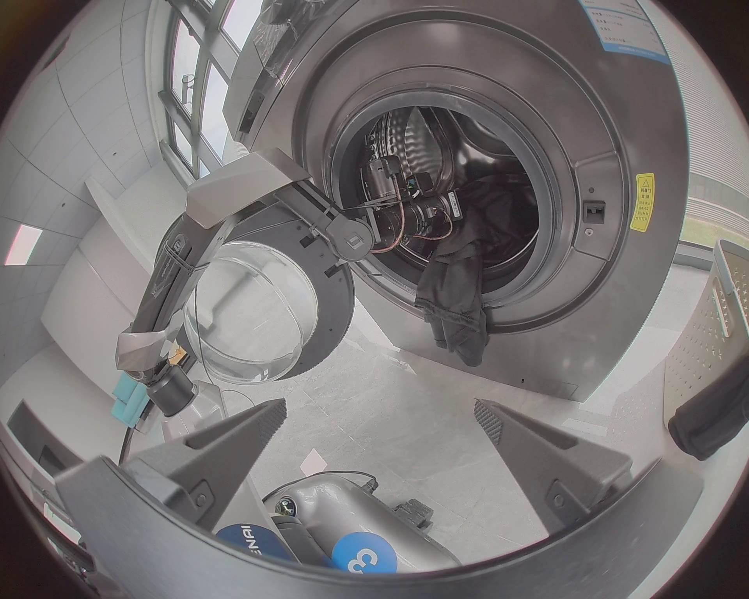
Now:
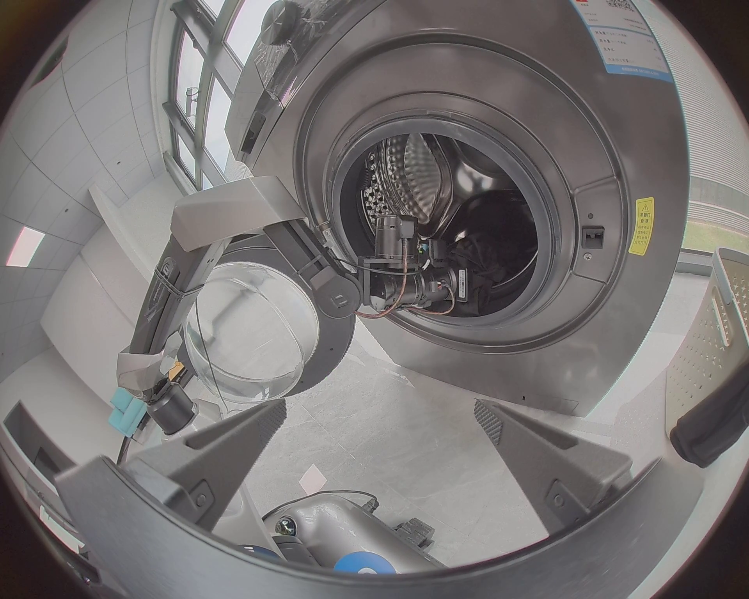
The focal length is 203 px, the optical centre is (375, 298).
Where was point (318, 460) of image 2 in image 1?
[317, 442]
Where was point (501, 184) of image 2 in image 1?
[503, 165]
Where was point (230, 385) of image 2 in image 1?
[229, 367]
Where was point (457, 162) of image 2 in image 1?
[459, 144]
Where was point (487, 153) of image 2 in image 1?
[487, 125]
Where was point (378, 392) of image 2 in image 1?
[377, 374]
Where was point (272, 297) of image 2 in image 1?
[274, 280]
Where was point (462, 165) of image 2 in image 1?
[464, 146]
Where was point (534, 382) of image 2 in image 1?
[533, 364]
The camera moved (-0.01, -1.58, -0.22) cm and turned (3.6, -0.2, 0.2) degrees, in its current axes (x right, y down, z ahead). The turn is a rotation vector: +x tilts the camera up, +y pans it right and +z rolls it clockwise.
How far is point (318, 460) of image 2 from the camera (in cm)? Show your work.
In image 1: (317, 442)
Lens distortion: too large to triangulate
Depth ≈ 52.7 cm
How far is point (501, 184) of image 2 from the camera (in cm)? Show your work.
In image 1: (503, 165)
Lens distortion: too large to triangulate
Depth ≈ 35.7 cm
